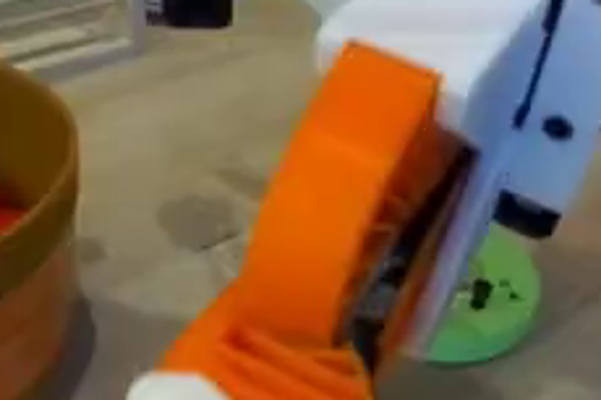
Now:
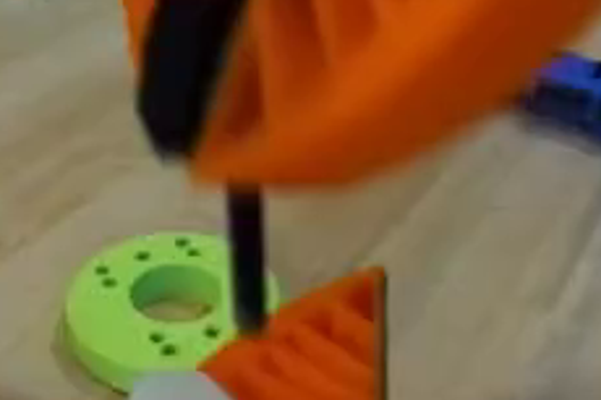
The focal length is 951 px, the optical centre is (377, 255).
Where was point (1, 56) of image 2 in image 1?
[315, 26]
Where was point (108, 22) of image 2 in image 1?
hidden
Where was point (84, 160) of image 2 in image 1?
hidden
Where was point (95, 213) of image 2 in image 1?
hidden
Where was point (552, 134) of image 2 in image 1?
out of view
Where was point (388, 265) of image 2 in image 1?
out of view
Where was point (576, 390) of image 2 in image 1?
out of view
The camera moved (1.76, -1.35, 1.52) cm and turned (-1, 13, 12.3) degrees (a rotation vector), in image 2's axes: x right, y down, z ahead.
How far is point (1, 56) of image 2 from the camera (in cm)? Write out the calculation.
Match in image 1: (315, 26)
Lens distortion: small
Corrected for the turn = (315, 26) rotated by (1, -13, -12.3) degrees = (39, 40)
Disparity in x = 39 − 1 = 38 px
Pixels from centre = 39 − 377 = -338 px
Depth = (focal length × move right − pixels from centre × move ahead) ÷ disparity = (951 × 1.76 − (-338) × 1.52) ÷ 38 = (1673.76 − (-513.76)) ÷ 38 = 2187.52 ÷ 38 = 57.6 cm
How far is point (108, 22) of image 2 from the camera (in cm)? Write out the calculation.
Match in image 1: hidden, so can't triangulate
Estimated depth ≈ 63.1 cm
